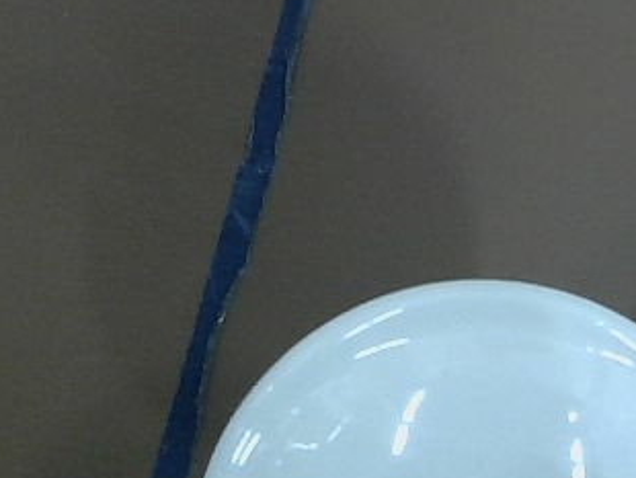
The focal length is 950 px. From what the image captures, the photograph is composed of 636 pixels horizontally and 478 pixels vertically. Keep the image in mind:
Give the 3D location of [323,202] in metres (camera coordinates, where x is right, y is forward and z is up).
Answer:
(0.002, 0.269, 0.010)

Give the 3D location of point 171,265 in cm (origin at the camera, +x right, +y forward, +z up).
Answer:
(-4.0, 27.3, -0.7)

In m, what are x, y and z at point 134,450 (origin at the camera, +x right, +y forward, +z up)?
(-0.050, 0.278, -0.058)

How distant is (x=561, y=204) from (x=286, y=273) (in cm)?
8.0

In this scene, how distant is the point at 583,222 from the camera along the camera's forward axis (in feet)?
0.87

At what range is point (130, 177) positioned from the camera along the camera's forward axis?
272 millimetres

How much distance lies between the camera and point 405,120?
0.871 ft

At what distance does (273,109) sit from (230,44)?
2.2 cm

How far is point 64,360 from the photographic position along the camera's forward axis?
0.910 feet

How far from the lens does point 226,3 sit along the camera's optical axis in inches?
10.46

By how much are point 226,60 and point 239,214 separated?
43 mm

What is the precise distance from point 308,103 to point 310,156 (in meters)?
0.01

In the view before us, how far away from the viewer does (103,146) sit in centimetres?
27.1

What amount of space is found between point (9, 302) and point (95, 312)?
0.078 feet

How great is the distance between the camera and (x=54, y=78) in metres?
0.27

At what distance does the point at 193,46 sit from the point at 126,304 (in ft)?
0.24

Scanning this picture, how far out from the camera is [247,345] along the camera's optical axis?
0.896ft

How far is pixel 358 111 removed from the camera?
0.27 m
